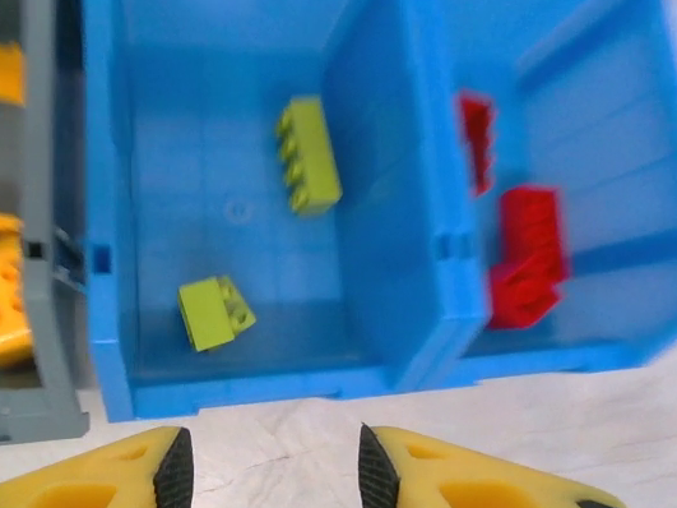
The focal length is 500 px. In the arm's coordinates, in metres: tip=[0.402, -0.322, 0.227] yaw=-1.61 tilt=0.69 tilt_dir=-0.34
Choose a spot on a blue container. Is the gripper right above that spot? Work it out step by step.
Blue container: at (101, 209)
Spot straight below the gripper: (196, 400)
Gap right in the image ≈ -0.043 m
Gap up in the image ≈ 0.073 m
Image right, in the arm's axes = (cos(yaw), sin(yaw)) = (cos(-1.61), sin(-1.61)) = (-0.039, -0.999)
Image up, in the arm's axes = (-sin(yaw), cos(yaw)) = (0.999, -0.039)
Move = gap right · image right + gap up · image up = -0.043 · (-0.039, -0.999) + 0.073 · (0.999, -0.039) = (0.075, 0.040) m
Target = tip + move = (0.402, -0.322) + (0.075, 0.040) = (0.477, -0.282) m
Distance to move = √(0.075² + 0.040²) = 0.085 m
Lined up (within 0.02 m)? 0.085 ≥ 0.02, so no
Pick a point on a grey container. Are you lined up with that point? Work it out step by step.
Grey container: at (37, 147)
Spot straight below the gripper: (196, 400)
Gap right in the image ≈ -0.067 m
Gap up in the image ≈ 0.094 m
Image right, in the arm's axes = (cos(yaw), sin(yaw)) = (cos(-1.61), sin(-1.61)) = (-0.039, -0.999)
Image up, in the arm's axes = (-sin(yaw), cos(yaw)) = (0.999, -0.039)
Move = gap right · image right + gap up · image up = -0.067 · (-0.039, -0.999) + 0.094 · (0.999, -0.039) = (0.097, 0.063) m
Target = tip + move = (0.402, -0.322) + (0.097, 0.063) = (0.499, -0.259) m
Distance to move = √(0.097² + 0.063²) = 0.116 m
Lined up (within 0.02 m)? 0.116 ≥ 0.02, so no
